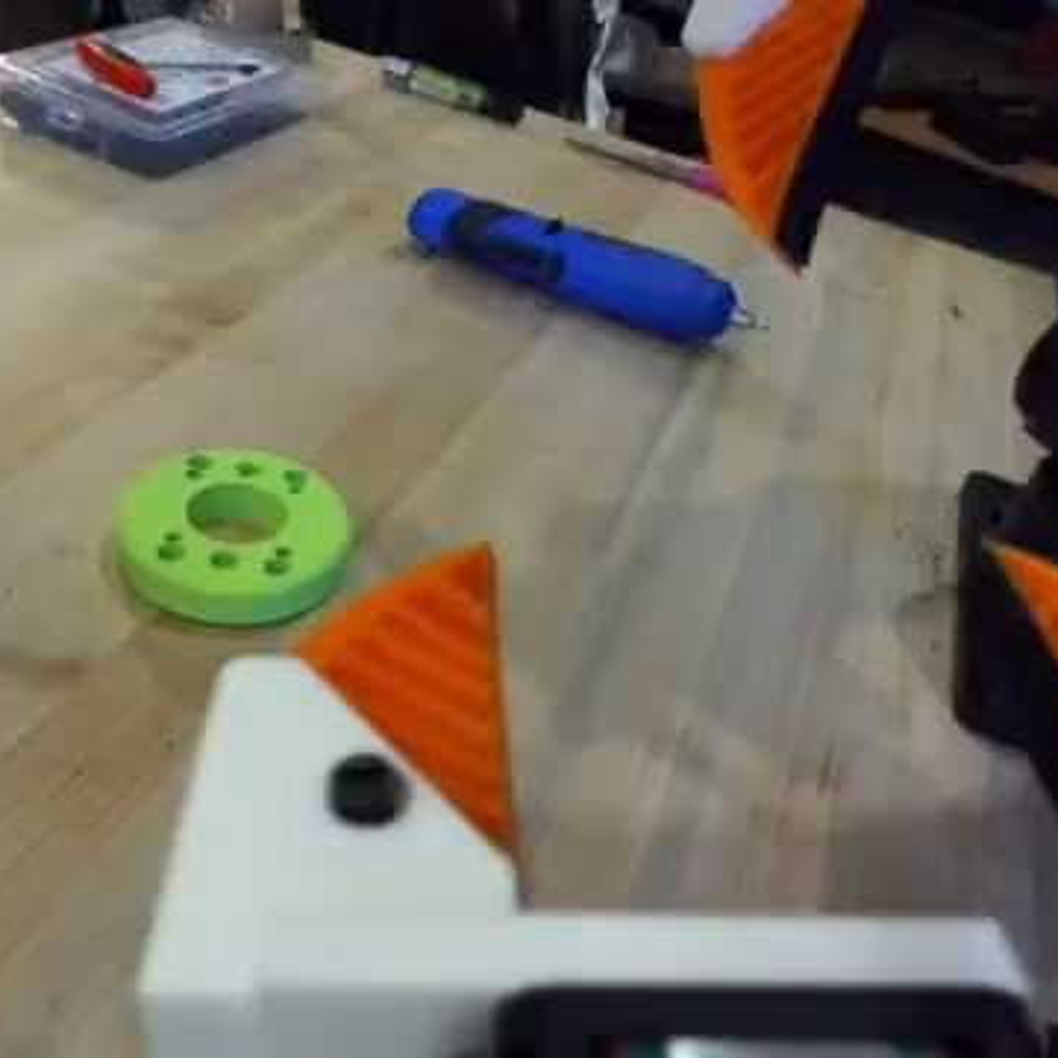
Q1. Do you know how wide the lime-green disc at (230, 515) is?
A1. 3.4 inches

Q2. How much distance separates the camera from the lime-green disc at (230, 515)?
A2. 16.7 inches

